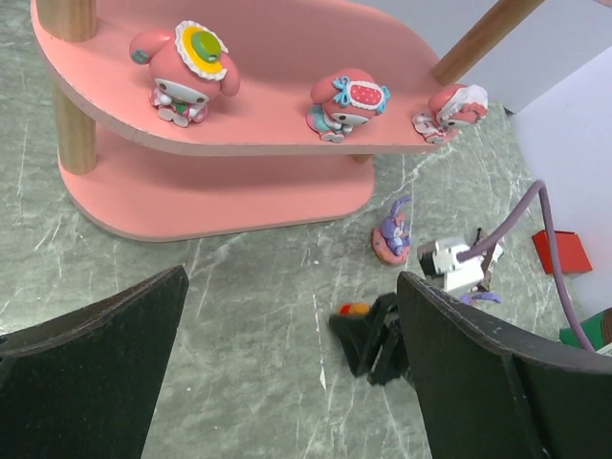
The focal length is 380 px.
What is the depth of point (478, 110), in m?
0.323
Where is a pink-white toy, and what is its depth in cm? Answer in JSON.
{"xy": [192, 69], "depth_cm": 19.5}
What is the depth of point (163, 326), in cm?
12.7
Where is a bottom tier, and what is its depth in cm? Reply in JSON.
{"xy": [143, 193], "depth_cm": 38.3}
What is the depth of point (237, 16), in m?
0.304
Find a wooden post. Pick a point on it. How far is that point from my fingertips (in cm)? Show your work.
Where the fingertips would meet: pixel (289, 276), depth ≈ 14.9 cm
Wooden post: pixel (507, 13), depth ≈ 34.0 cm
Forward = object depth − fingertip depth = 34.0 − 14.9 = 19.1 cm
Right of the fingertips ≈ 19.2 cm
Down from the fingertips ≈ -21.8 cm
Total distance = √(forward² + right² + down²) = √(19.1² + 19.2² + (-21.8)²) = 34.8 cm
